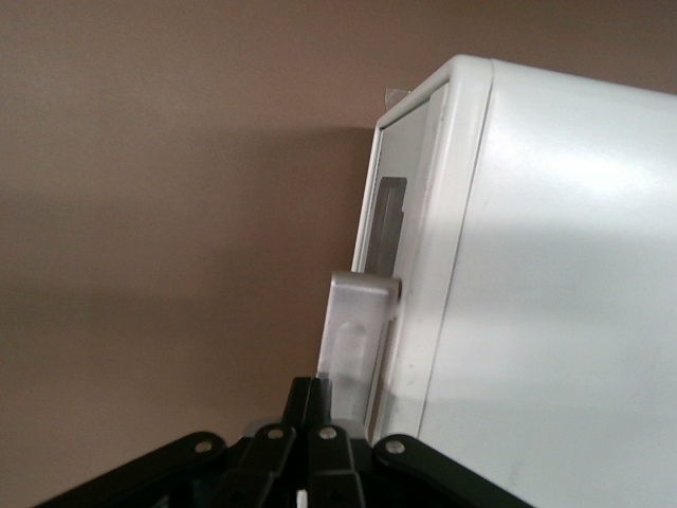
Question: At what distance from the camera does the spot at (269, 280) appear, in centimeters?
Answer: 34.9 cm.

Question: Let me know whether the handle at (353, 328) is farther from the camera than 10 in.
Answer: No.

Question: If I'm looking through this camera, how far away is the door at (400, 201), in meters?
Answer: 0.199 m.

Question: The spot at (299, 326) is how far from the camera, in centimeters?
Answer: 35.9 cm.

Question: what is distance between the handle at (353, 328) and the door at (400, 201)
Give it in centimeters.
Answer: 7.1 cm.

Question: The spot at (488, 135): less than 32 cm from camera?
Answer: Yes.

